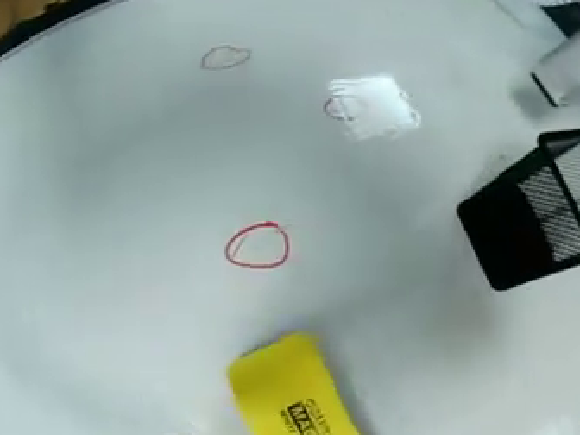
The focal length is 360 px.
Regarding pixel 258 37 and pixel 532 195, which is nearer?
pixel 532 195

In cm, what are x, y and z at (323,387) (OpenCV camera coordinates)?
(1.4, 8.3, 16.6)

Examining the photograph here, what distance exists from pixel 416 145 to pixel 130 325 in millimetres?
231

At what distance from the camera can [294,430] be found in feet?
0.510

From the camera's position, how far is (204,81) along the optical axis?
0.267 meters

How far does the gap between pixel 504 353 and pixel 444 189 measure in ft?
0.419

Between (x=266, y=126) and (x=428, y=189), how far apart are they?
0.407ft

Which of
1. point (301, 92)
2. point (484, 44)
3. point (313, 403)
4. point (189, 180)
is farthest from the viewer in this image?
point (484, 44)

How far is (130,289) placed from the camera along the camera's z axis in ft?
0.664

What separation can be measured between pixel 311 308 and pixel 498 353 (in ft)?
0.432

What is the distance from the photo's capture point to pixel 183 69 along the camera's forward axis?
0.271 m

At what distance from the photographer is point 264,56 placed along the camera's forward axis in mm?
284

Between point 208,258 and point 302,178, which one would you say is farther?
point 302,178

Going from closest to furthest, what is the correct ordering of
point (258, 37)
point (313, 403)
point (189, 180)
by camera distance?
point (313, 403) → point (189, 180) → point (258, 37)

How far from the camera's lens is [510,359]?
7.93 inches

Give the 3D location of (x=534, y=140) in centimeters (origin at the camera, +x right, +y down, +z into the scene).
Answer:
(22.4, -8.6, 28.8)

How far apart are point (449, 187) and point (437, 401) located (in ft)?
0.505

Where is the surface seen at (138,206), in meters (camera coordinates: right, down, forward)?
(-0.099, -0.011, 0.223)

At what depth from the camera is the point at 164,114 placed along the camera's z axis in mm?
253

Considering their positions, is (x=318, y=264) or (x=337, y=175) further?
(x=337, y=175)

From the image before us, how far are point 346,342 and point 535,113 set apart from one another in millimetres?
305

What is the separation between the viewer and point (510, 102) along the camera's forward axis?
11.96 inches

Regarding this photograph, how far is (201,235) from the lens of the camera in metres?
0.219
